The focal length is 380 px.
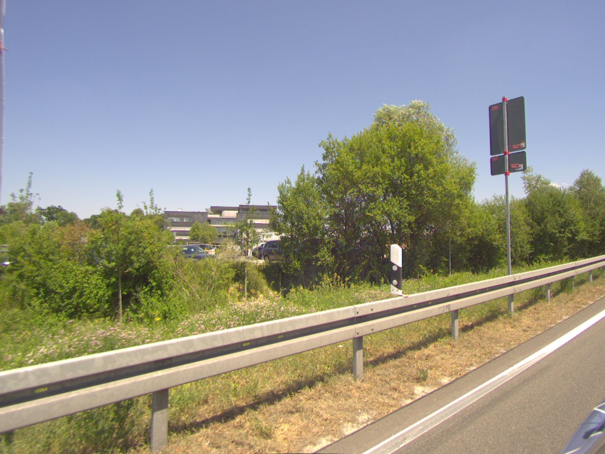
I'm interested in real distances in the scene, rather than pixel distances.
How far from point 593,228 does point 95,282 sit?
47243 mm

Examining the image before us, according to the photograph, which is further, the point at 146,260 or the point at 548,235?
the point at 548,235

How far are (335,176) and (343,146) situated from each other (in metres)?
4.89

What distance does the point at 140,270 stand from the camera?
533 inches

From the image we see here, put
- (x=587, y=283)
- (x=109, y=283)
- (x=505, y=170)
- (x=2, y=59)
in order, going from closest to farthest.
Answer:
(x=2, y=59) < (x=505, y=170) < (x=587, y=283) < (x=109, y=283)

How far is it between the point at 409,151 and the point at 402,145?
0.69 m

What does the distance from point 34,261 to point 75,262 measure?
1.22m

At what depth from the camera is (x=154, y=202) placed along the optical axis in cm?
2955

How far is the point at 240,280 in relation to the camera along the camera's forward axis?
1764 centimetres

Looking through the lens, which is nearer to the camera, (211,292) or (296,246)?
(211,292)

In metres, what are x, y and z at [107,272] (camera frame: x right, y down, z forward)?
(-6.67, 1.48, 12.91)

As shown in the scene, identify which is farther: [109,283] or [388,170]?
[388,170]

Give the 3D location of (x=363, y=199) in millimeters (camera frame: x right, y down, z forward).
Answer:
(3515, -1509, 21436)

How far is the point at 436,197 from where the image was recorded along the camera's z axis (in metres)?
22.1

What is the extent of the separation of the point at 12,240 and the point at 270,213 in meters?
9.85

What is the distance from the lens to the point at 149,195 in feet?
97.4

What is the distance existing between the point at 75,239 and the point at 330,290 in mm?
12028

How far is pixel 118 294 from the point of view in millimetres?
12932

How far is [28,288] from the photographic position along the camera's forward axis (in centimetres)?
1148

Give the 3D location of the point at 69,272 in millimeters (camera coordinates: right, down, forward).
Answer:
(-7350, 1378, 11917)

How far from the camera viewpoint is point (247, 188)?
16.7 meters

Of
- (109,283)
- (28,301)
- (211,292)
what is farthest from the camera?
(211,292)

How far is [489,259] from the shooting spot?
1229 inches
